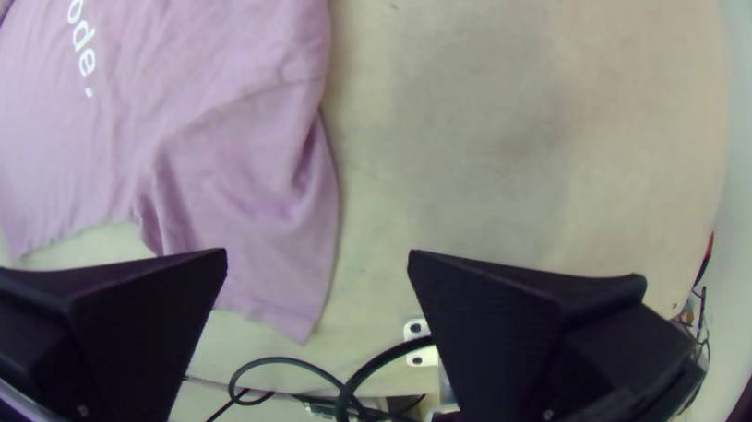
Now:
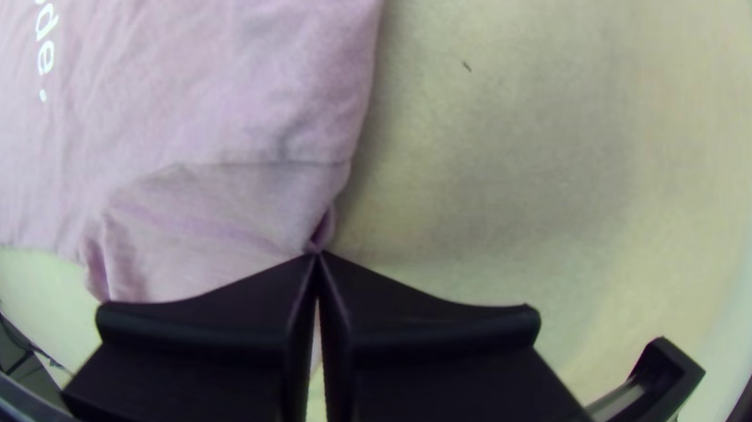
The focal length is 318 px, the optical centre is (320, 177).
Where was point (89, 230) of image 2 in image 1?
[140, 187]
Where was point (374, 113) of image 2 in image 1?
[338, 49]
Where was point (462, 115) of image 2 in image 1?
[398, 39]
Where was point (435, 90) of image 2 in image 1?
[376, 26]
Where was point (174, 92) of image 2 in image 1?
[202, 63]
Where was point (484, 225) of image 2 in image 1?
[435, 114]
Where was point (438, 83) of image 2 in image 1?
[377, 21]
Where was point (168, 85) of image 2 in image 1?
[197, 59]
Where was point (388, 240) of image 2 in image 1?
[366, 136]
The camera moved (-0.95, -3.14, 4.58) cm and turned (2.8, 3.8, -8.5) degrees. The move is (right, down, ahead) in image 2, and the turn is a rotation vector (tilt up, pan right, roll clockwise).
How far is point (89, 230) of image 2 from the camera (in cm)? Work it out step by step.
Same point in image 1: (140, 187)
Lens distortion: too large to triangulate
Depth by eye ~ 12.3 cm
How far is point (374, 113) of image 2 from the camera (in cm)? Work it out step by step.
Same point in image 1: (338, 49)
Lens distortion: too large to triangulate
Depth by eye ~ 9.6 cm
